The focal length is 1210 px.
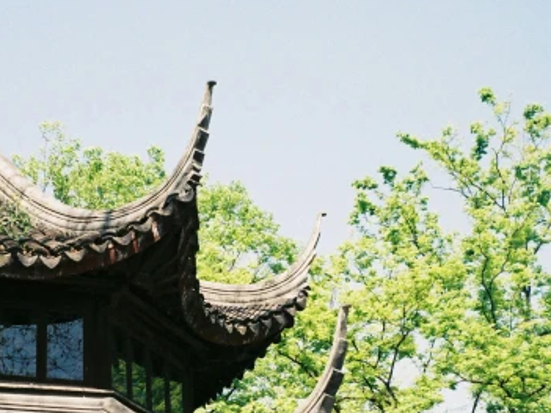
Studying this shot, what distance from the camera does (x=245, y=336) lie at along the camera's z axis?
11.2 meters

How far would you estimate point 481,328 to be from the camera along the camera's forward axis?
20.6 m

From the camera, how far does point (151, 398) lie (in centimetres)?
1056

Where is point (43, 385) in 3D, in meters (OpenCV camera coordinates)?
(-1.85, 1.43, 9.51)

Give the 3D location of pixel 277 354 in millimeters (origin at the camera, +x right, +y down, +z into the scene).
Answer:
(31, 2795, 22745)

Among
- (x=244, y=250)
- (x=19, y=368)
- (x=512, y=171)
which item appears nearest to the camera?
(x=19, y=368)

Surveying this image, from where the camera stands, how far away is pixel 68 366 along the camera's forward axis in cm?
972

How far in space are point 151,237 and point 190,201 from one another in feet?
1.35

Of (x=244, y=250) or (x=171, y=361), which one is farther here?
(x=244, y=250)

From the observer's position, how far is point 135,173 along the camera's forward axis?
30126mm

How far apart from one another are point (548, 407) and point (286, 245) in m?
10.3

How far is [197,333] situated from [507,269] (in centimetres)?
1278

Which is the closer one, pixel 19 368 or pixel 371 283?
pixel 19 368

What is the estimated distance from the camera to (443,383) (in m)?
21.2

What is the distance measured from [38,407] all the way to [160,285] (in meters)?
1.43

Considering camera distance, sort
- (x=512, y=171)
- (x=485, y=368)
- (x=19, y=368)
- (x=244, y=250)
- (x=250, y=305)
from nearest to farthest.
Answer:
(x=19, y=368) → (x=250, y=305) → (x=485, y=368) → (x=512, y=171) → (x=244, y=250)

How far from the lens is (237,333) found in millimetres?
11114

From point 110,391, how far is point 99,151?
2152 cm

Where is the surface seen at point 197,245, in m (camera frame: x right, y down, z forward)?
(-0.65, 0.32, 9.92)

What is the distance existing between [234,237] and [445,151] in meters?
7.05

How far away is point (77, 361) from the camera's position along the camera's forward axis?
9756 mm

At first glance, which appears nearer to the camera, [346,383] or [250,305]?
[250,305]

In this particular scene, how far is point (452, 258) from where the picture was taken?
2223 cm
